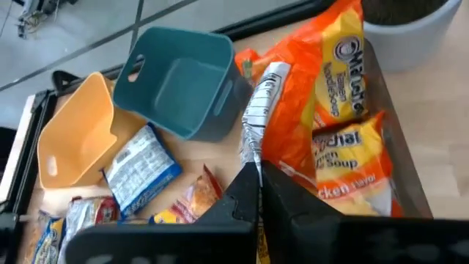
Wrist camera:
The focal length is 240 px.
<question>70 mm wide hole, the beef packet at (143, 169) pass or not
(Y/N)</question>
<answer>N.</answer>
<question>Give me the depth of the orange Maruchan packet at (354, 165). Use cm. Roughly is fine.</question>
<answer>About 22 cm.</answer>
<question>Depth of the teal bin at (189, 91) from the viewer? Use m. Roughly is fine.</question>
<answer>About 0.41 m.</answer>
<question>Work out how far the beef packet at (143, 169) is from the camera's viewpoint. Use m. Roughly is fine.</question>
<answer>About 0.37 m.</answer>
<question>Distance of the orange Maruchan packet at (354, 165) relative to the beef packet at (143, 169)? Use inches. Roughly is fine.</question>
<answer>About 12 in.</answer>
